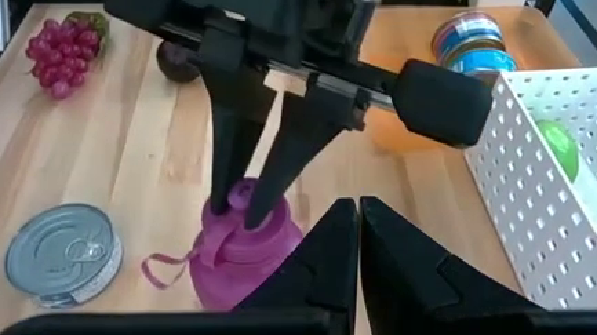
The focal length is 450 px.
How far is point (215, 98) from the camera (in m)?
0.21
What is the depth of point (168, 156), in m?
0.48
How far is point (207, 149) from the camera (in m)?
0.49
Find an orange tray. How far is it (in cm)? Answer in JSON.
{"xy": [403, 26], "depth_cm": 65.0}
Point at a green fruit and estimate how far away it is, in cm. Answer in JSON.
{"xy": [568, 150], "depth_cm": 41.9}
